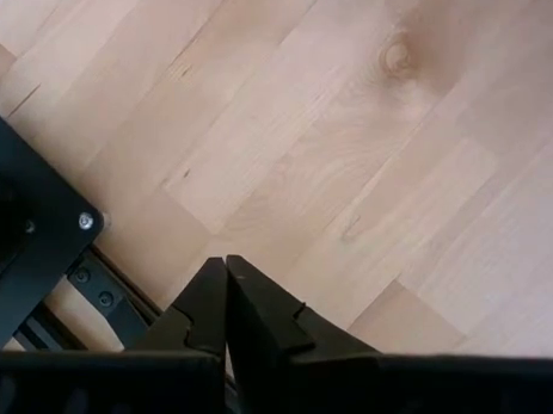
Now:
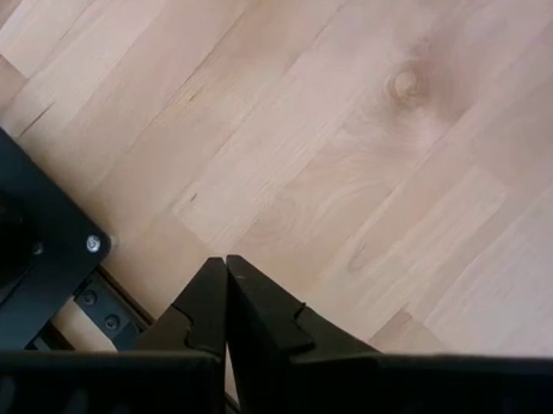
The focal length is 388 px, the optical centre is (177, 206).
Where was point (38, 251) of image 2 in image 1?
[30, 229]
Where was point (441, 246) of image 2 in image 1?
[433, 217]
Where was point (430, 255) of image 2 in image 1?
[422, 226]
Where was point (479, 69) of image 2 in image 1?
[469, 40]
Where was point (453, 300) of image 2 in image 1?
[445, 269]
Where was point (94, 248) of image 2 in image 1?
[87, 226]
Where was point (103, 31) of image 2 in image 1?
[92, 8]
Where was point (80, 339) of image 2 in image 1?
[74, 319]
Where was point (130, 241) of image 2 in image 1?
[123, 219]
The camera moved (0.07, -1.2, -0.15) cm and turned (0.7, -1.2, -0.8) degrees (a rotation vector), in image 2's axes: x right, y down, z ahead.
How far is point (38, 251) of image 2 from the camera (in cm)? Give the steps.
Match in image 1: (30, 229)
Lens distortion: small
Without the rotation = (30, 229) rotated by (-0.7, 1.2, 0.8) degrees = (39, 232)
Disparity in y = 232 - 251 = -19 px
Pixels from centre = 232 - 206 = 26 px
Depth = (focal length * move down - pixels from centre * move ahead) / disparity = (388 * (-1.2) - 26 * (-0.15)) / (-19) = (-465.6 - (-3.9)) / (-19) = -461.7 / (-19) = 24.3 cm
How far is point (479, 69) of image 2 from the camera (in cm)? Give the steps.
Match in image 1: (469, 40)
Lens distortion: small
Without the rotation = (469, 40) rotated by (-0.7, 1.2, 0.8) degrees = (483, 47)
Disparity in y = 47 - 69 = -22 px
Pixels from centre = 47 - 206 = -159 px
Depth = (focal length * move down - pixels from centre * move ahead) / disparity = (388 * (-1.2) - (-159) * (-0.15)) / (-22) = (-465.6 - 23.85) / (-22) = -489.45 / (-22) = 22.2 cm
